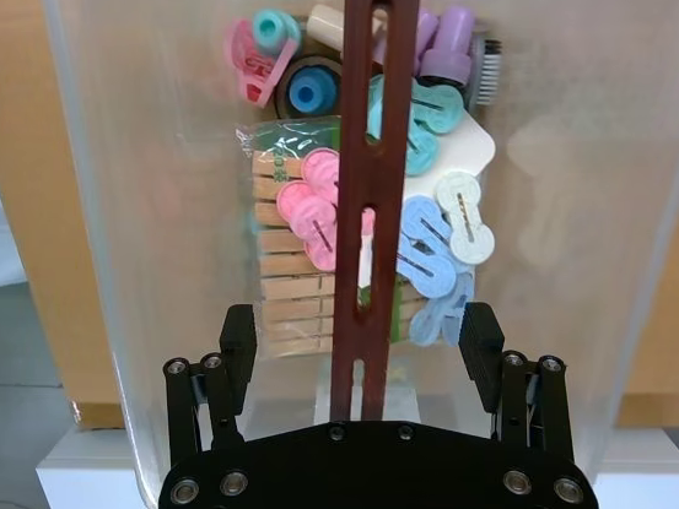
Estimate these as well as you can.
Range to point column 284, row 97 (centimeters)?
It's about 27.6 cm away.
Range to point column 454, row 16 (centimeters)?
It's about 26.0 cm away.
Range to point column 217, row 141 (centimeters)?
It's about 29.4 cm away.
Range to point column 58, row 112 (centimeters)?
It's about 31.0 cm away.
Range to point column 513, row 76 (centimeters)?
It's about 28.3 cm away.
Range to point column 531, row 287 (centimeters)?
It's about 32.6 cm away.
